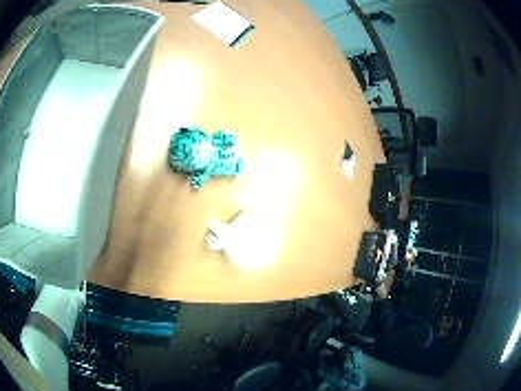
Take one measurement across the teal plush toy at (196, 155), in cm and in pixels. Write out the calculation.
Physical size ~ 12.4 cm
Edges: (168, 164), (234, 144)
Apparent size = sqrt((234 - 168)**2 + (164 - 144)**2) = 69 px
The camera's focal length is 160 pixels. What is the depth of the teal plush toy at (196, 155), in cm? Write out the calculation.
Distance = focal length * physical size / apparent size = 160 * 12.4 / 69 = 28.8 cm
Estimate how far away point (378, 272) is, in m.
1.105
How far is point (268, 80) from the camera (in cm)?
41.2
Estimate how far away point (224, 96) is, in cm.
34.0
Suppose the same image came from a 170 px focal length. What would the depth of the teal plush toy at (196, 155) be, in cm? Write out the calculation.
Distance = focal length * physical size / apparent size = 170 * 12.4 / 69 = 30.6 cm
